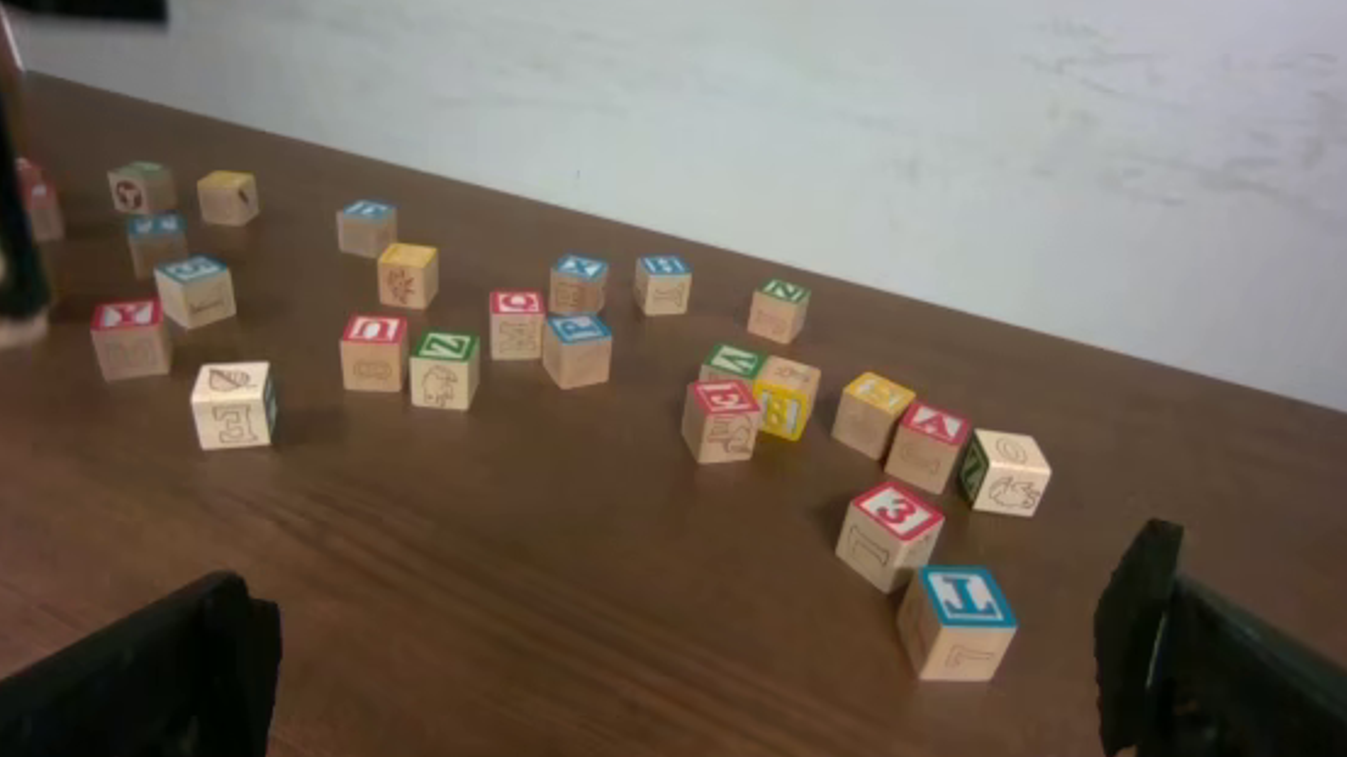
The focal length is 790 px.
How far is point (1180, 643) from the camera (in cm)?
7.9
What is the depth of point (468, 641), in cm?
29.4
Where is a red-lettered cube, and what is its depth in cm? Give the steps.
Location: (722, 412)
Edges: (722, 380), (722, 461)
Size in the image = 461 - 380 = 81 px
Actual size ≈ 4.1 cm
Depth = focal length * actual size / size in the image = 790 * 4.1 / 81 = 40.0 cm
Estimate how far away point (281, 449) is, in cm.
37.6
